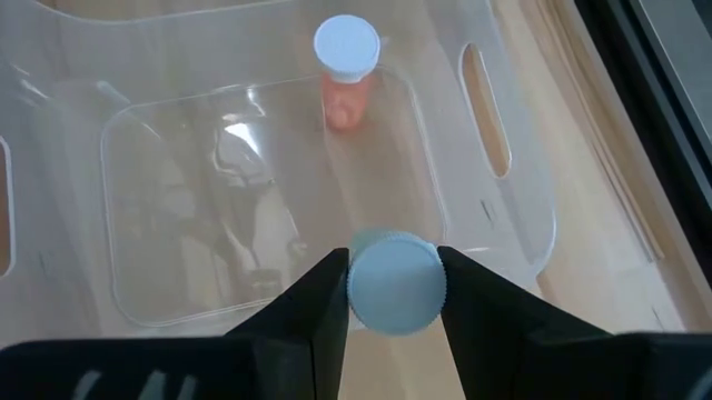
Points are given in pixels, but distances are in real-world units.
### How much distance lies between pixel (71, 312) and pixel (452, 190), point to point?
Approximately 19.2 cm.

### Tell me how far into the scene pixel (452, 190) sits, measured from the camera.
Approximately 18.8 cm.

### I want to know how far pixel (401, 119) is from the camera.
Approximately 19.2 cm.

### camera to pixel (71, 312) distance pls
Approximately 16.5 cm.

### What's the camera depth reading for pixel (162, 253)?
Approximately 17.2 cm.

